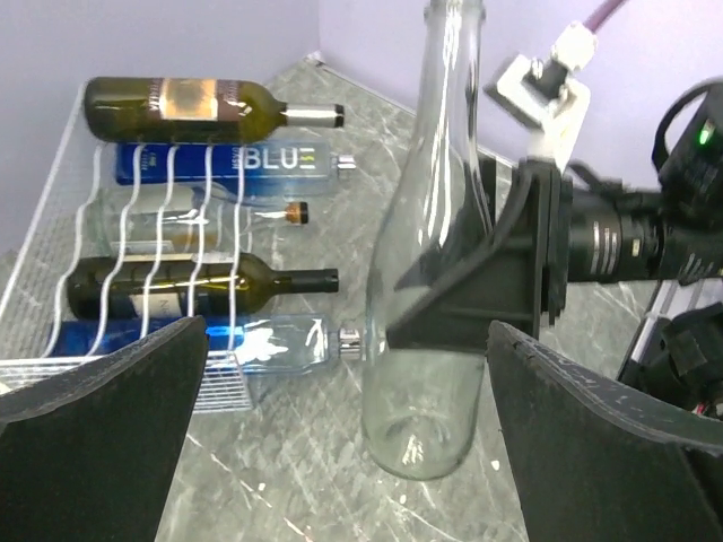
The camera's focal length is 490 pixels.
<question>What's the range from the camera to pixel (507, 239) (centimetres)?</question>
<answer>24.7 cm</answer>
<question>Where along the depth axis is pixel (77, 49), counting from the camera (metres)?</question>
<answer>0.568 m</answer>
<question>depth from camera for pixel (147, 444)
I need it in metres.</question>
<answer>0.109 m</answer>
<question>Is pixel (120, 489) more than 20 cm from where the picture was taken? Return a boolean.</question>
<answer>false</answer>
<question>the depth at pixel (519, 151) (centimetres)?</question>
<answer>81.2 cm</answer>
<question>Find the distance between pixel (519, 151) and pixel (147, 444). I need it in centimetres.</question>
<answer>80.5 cm</answer>
